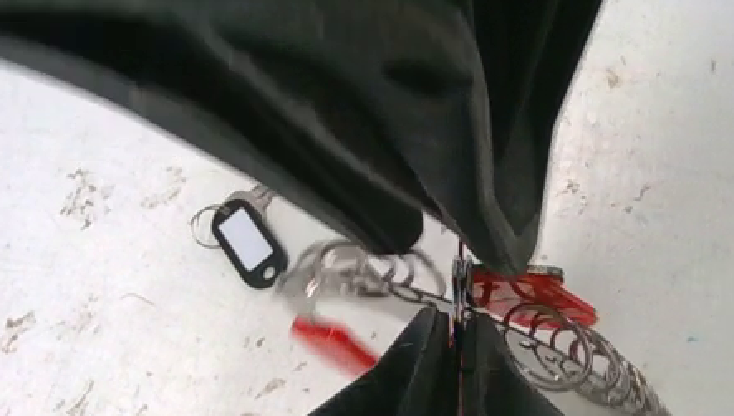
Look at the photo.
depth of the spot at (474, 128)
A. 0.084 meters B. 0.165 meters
A. 0.084 meters
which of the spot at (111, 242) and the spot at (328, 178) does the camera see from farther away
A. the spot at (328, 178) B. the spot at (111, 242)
B. the spot at (111, 242)
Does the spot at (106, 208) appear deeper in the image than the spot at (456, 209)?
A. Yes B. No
A. Yes
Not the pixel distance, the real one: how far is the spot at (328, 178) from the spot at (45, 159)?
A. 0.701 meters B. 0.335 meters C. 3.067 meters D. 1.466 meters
B. 0.335 meters
